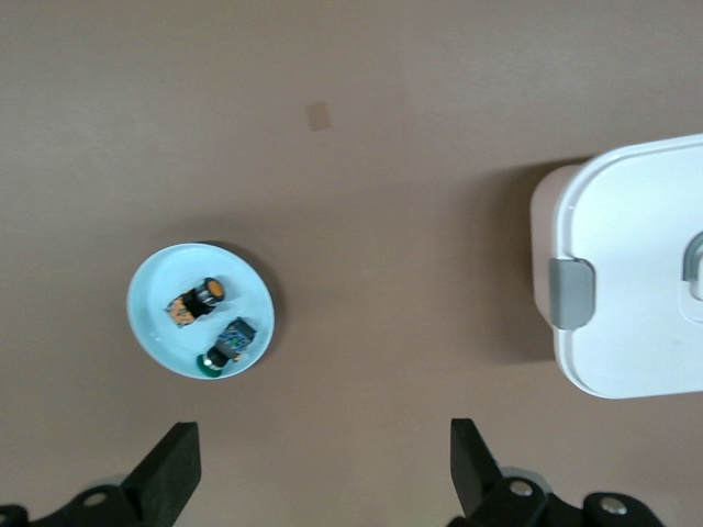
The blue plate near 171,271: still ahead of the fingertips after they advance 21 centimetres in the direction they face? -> yes
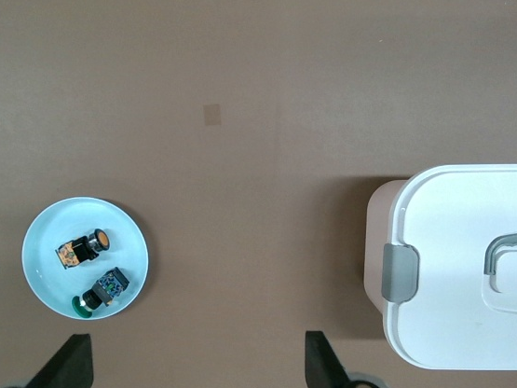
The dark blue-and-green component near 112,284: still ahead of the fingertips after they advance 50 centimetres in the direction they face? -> no
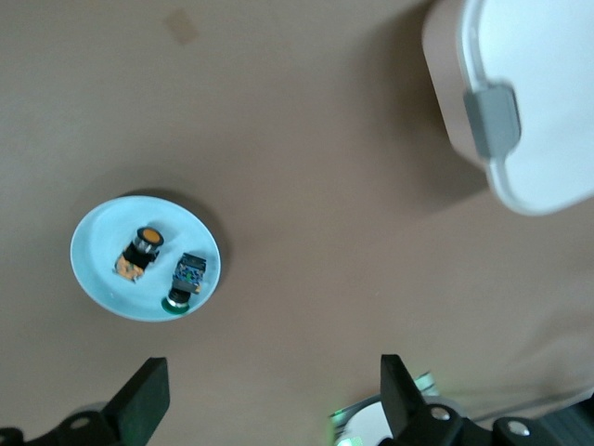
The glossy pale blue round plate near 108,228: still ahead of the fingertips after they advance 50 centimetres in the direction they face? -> no
